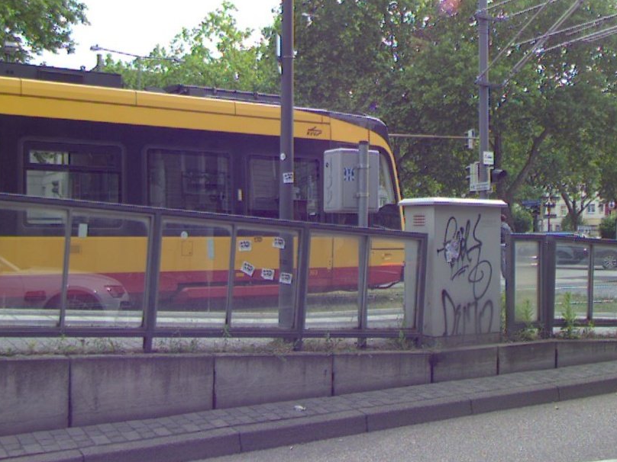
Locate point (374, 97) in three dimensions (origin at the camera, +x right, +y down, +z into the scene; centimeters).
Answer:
(393, -778, 4539)

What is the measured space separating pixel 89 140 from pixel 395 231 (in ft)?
19.5

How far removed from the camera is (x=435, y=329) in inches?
257

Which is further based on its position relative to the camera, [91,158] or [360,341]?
[91,158]

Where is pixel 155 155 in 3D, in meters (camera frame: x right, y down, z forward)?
(-2.84, -1.34, 13.71)

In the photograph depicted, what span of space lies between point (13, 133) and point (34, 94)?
0.63m

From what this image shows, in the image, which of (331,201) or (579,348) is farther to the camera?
(579,348)

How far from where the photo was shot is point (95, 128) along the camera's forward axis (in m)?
10.6

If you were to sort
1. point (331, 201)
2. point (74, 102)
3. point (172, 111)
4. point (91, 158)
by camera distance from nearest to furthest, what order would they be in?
point (331, 201)
point (74, 102)
point (172, 111)
point (91, 158)

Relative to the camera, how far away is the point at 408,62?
41.0 meters

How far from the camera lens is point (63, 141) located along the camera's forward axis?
10404 millimetres

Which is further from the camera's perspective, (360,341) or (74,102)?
(74,102)

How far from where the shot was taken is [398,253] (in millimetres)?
6753

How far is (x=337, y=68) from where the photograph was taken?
4899 centimetres

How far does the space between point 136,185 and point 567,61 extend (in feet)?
147

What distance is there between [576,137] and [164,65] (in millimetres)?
34199

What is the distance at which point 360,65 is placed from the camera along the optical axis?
50.1 meters

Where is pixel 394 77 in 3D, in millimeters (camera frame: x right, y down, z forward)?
(4996, -8688, 44385)

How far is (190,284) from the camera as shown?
37.7 feet

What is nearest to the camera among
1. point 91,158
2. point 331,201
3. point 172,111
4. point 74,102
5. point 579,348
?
point 331,201

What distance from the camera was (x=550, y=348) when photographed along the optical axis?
707cm

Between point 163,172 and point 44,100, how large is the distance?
12.2 ft

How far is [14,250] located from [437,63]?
35961 mm
